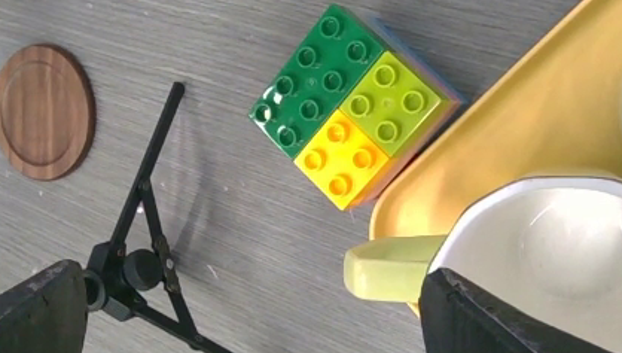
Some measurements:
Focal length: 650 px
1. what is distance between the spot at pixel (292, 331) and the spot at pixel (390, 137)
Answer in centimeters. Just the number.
14.3
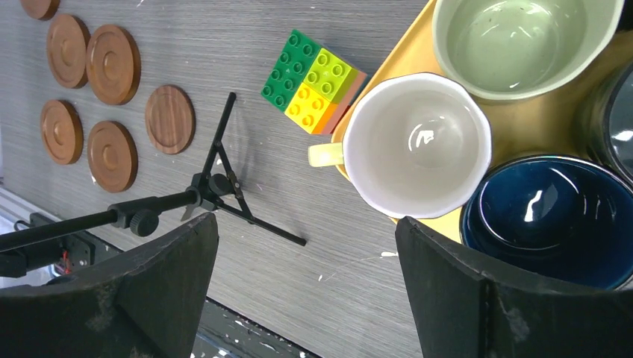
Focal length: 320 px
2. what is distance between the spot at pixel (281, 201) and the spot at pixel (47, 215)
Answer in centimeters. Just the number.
54.2
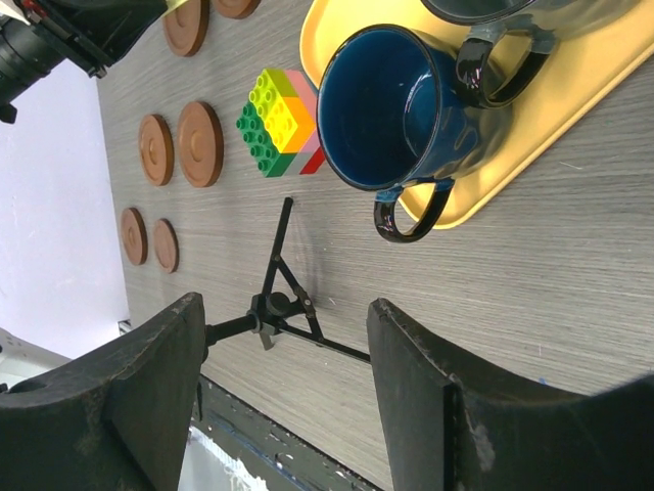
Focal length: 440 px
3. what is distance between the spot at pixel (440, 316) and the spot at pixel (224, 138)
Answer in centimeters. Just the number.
33.7
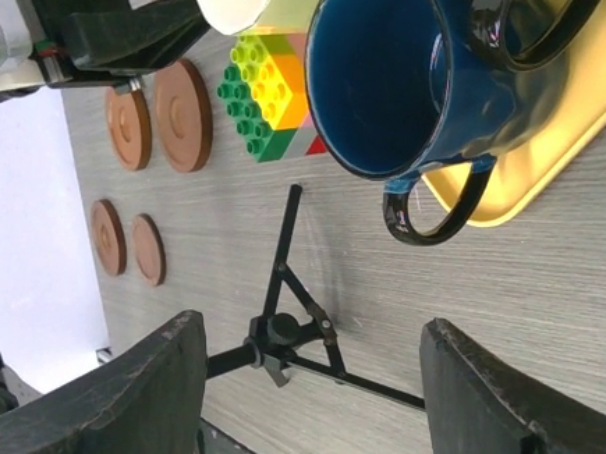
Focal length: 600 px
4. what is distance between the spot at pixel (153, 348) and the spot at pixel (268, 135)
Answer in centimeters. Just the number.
27.9
